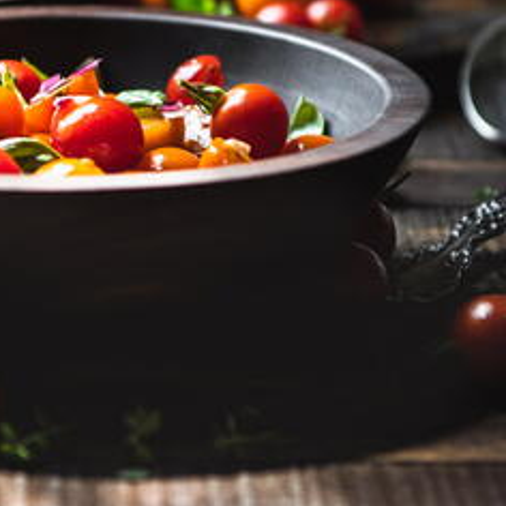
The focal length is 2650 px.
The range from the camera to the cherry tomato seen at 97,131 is 81.3 centimetres.
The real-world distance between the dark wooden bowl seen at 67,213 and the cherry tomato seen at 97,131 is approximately 5.8 centimetres.
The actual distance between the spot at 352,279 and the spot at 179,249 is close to 7.5 centimetres.
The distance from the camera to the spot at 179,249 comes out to 77.2 centimetres.
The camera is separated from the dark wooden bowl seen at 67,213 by 75.9 centimetres.
